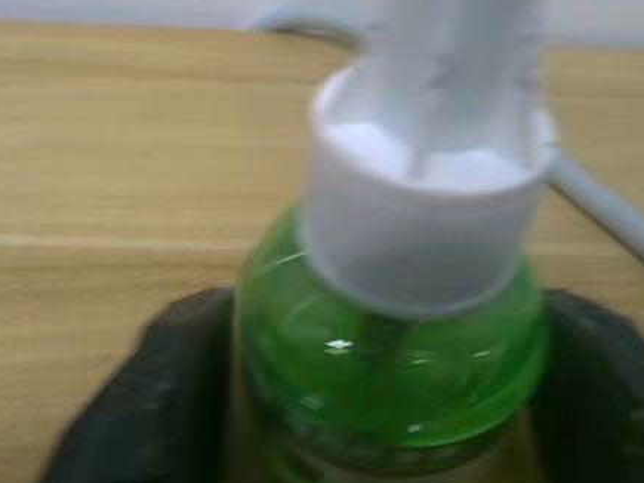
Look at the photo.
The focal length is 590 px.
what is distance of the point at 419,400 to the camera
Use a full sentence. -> The point at 419,400 appears at a camera distance of 6.9 cm.
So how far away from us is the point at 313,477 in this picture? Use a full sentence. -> The point at 313,477 appears at a camera distance of 7.8 cm.
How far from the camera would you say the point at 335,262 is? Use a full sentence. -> The camera sees the point at 335,262 at a depth of 6.4 cm.
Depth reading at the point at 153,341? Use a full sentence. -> Judging by eye, the point at 153,341 is 7.4 cm from the camera.
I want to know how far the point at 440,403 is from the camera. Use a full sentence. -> Along the camera's viewing axis, the point at 440,403 is 6.9 cm out.
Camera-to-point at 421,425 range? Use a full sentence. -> The distance from the camera to the point at 421,425 is 6.9 cm.
